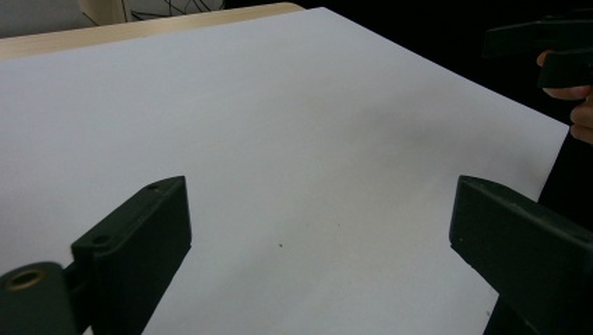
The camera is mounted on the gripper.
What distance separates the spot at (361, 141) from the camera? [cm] 35.3 cm
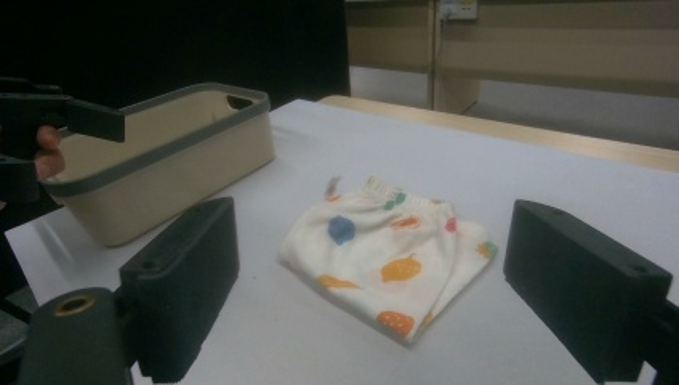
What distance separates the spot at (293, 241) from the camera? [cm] 31.7 cm
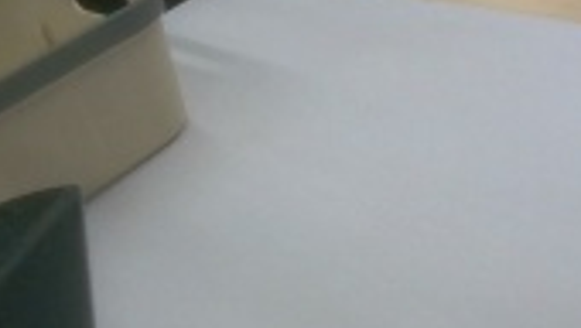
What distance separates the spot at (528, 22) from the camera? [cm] 46.6 cm
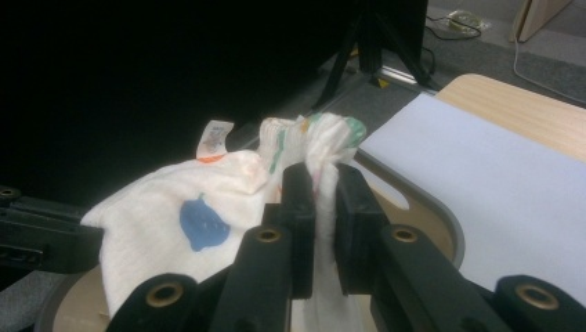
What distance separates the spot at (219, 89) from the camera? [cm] 110.5 cm
